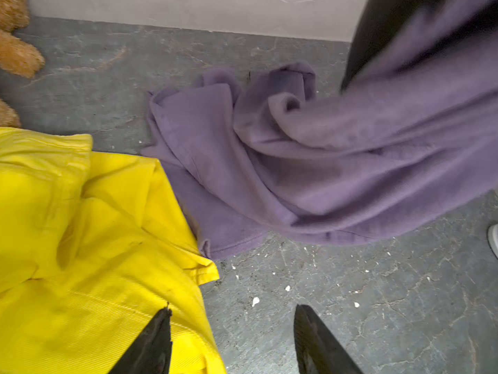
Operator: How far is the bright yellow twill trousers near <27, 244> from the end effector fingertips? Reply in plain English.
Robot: The gap from the gripper tips to the bright yellow twill trousers near <27, 244> is around 19.9 cm.
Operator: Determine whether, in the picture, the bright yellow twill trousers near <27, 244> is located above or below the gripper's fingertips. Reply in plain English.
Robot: In the picture, the bright yellow twill trousers near <27, 244> is above the gripper's fingertips.
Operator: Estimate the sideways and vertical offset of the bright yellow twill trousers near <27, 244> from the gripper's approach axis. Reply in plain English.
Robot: The sideways and vertical offset from the gripper's axis to the bright yellow twill trousers near <27, 244> is 17.3 cm left and 3.7 cm down.
